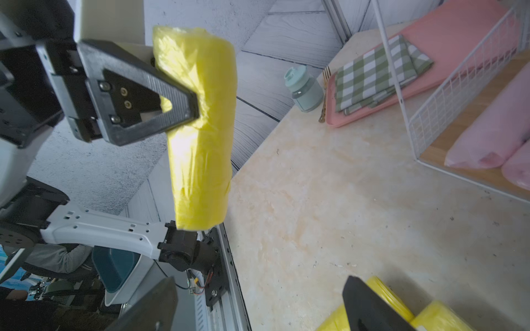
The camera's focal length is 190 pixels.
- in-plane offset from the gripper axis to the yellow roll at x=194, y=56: Left: 4.0cm and up: 9.7cm
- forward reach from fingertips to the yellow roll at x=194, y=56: 6.1cm
